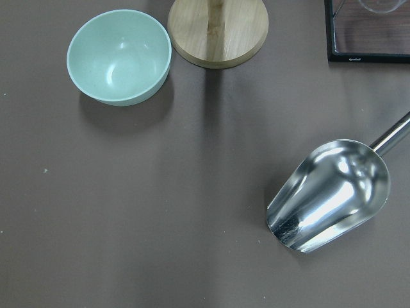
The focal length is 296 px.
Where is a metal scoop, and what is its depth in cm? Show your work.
Location: (329, 195)
Edges: (325, 143), (366, 220)
Size in pixels = √((366 - 325)² + (220 - 143)²) = 87 px
True size ≈ 9.7 cm
Depth = focal length · true size / size in pixels = 296 · 9.7 / 87 = 33.0 cm
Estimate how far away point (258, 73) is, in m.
0.424
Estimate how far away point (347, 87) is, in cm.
41.3
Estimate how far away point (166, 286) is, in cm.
35.6
